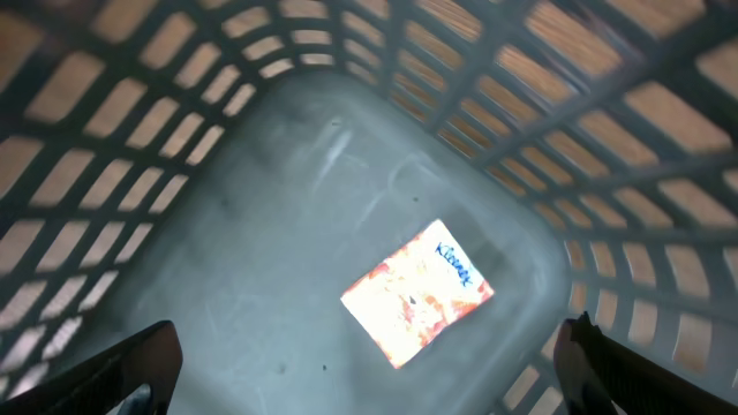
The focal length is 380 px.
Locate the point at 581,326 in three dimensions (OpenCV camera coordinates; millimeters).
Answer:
(49, 27, 86)

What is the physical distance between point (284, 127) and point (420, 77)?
100mm

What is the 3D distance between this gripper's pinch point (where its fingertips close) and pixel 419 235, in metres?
0.134

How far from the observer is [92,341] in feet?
0.808

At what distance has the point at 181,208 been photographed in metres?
0.249

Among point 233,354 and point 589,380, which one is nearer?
point 589,380

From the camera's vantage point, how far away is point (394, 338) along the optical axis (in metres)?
0.219

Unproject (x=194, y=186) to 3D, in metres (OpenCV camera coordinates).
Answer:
(-0.117, -0.015, 0.248)

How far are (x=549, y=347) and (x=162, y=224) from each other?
0.835 feet

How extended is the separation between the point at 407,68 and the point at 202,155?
5.63 inches

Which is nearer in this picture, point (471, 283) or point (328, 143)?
point (471, 283)

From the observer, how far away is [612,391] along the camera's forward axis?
0.074 meters

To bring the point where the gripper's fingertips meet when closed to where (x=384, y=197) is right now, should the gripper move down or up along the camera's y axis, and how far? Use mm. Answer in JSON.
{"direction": "up", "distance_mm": 41}

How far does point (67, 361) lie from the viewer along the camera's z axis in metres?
0.246

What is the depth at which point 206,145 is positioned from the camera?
24.1 centimetres

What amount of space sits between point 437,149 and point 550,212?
0.078 meters

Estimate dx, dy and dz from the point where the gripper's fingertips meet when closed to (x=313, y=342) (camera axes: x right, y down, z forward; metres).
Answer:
(-0.036, 0.054, 0.150)

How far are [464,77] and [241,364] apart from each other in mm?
220

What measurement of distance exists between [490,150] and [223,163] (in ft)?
0.555

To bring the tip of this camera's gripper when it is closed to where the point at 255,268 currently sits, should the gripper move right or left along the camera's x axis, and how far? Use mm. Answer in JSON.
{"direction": "left", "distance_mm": 75}

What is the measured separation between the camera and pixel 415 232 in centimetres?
24.3

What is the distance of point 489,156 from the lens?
213 millimetres

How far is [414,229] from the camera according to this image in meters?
0.244

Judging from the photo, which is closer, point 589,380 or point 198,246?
point 589,380

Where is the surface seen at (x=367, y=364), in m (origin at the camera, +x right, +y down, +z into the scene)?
(-0.002, 0.102, 0.244)
